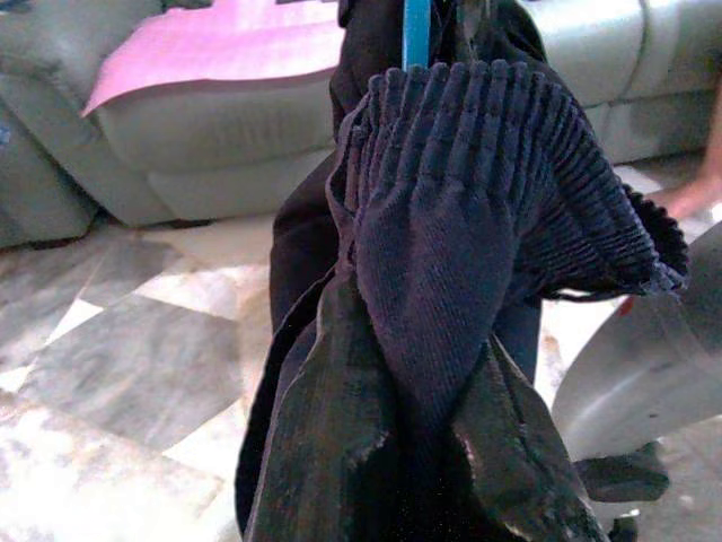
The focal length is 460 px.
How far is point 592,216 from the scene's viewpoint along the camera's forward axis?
0.314 ft

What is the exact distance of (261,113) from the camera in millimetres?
918

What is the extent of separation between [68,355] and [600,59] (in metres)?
1.297

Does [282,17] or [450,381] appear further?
[282,17]

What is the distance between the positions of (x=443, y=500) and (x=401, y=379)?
0.017 m

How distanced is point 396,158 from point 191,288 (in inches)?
42.11

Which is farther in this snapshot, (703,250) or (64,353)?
(64,353)

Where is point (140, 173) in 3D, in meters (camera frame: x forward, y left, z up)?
(1.051, 0.520, 0.229)

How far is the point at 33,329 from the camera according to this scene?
105.1 centimetres

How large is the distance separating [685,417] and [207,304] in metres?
0.921

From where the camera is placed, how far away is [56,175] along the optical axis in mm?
1080

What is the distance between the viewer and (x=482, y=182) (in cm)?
7.5

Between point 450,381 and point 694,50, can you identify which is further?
point 694,50

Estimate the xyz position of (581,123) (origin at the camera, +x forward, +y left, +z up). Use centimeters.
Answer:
(8.8, -4.3, 2.9)

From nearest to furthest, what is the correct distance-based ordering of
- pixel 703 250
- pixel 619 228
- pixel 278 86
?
pixel 619 228
pixel 703 250
pixel 278 86

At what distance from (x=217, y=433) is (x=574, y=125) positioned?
34.08 inches

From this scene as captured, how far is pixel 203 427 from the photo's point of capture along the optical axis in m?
0.838

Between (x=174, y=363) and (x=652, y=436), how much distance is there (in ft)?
2.800

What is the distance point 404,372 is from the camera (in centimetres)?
6.3

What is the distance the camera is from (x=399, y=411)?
62mm

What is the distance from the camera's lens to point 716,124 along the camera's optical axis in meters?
0.969

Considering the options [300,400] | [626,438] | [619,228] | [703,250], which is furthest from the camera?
[626,438]

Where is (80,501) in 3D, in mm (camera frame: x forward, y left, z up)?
(777, 488, -397)
